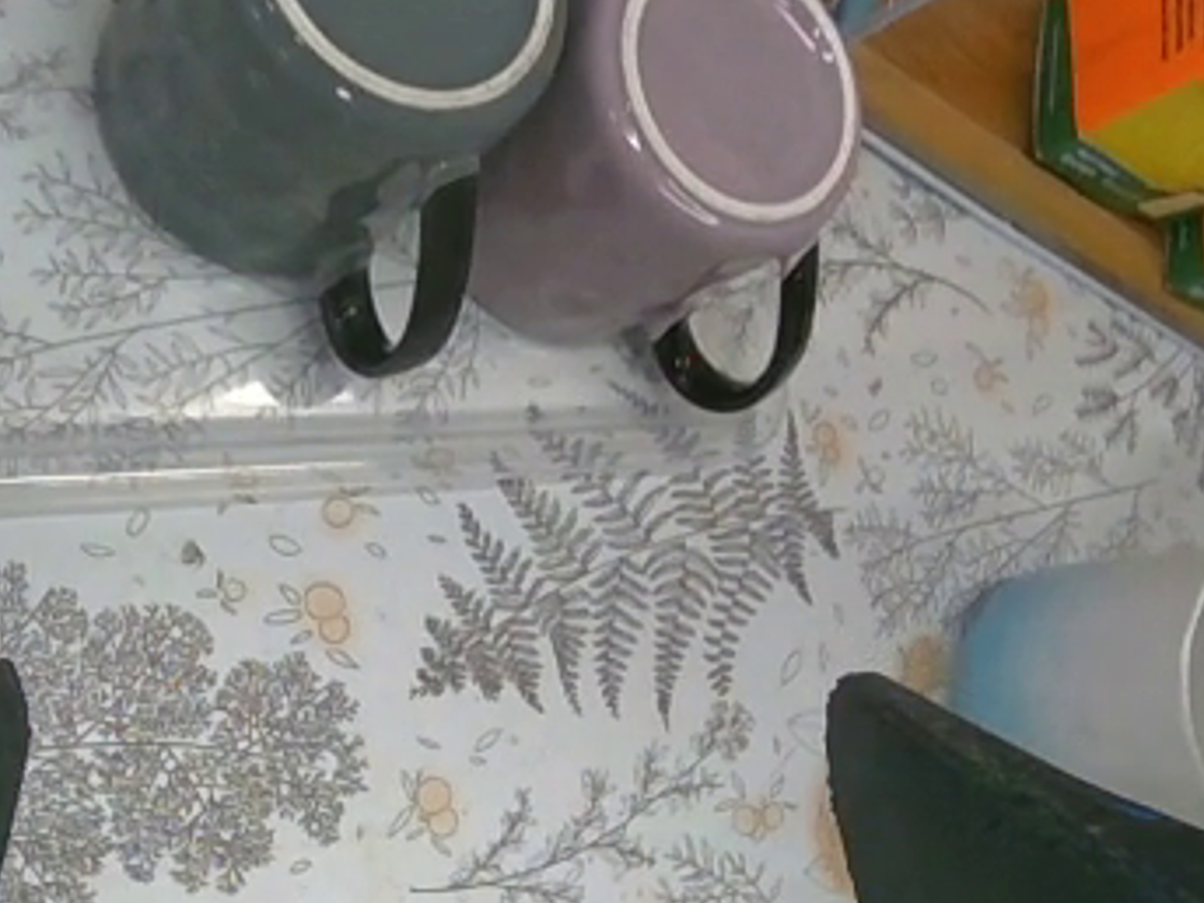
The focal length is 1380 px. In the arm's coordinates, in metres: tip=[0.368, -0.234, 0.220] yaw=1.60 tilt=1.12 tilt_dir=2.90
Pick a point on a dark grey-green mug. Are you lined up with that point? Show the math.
Dark grey-green mug: at (341, 22)
Going straight down, the gripper lands at: (24, 735)
Offset right in the picture ≈ 0.034 m
Offset up in the picture ≈ 0.141 m
Picture right, in the arm's axes = (cos(yaw), sin(yaw)) = (cos(1.60), sin(1.60)) = (-0.029, 1.000)
Picture up, in the arm's axes = (-sin(yaw), cos(yaw)) = (-1.000, -0.029)
Move = offset right × picture right + offset up × picture up = 0.034 × (-0.029, 1.000) + 0.141 × (-1.000, -0.029) = (-0.142, 0.030) m
Target = tip + move = (0.368, -0.234) + (-0.142, 0.030) = (0.226, -0.204) m
Length of the move = √((-0.142)² + 0.030²) = 0.145 m
Lined up (within 0.02 m)? 0.145 ≥ 0.02, so no
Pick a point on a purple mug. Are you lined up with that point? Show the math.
Purple mug: at (684, 155)
Going straight down, the gripper lands at: (24, 735)
Offset right in the picture ≈ 0.122 m
Offset up in the picture ≈ 0.131 m
Picture right, in the arm's axes = (cos(yaw), sin(yaw)) = (cos(1.60), sin(1.60)) = (-0.029, 1.000)
Picture up, in the arm's axes = (-sin(yaw), cos(yaw)) = (-1.000, -0.029)
Move = offset right × picture right + offset up × picture up = 0.122 × (-0.029, 1.000) + 0.131 × (-1.000, -0.029) = (-0.135, 0.118) m
Target = tip + move = (0.368, -0.234) + (-0.135, 0.118) = (0.233, -0.116) m
Length of the move = √((-0.135)² + 0.118²) = 0.179 m
Lined up (within 0.02 m)? 0.179 ≥ 0.02, so no
